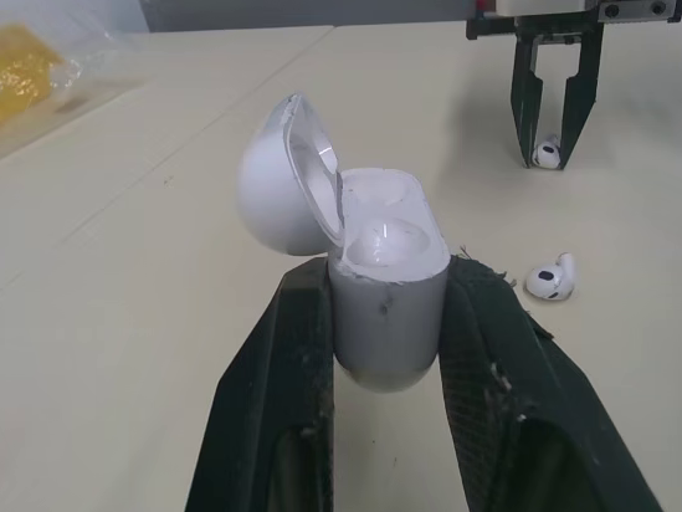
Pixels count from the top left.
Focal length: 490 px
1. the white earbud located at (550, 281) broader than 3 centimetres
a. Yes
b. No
b
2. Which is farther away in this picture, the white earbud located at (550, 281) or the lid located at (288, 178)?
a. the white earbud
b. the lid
a
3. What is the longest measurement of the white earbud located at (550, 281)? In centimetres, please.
2.0 centimetres
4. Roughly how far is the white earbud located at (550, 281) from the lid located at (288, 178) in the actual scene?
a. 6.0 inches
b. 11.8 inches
a
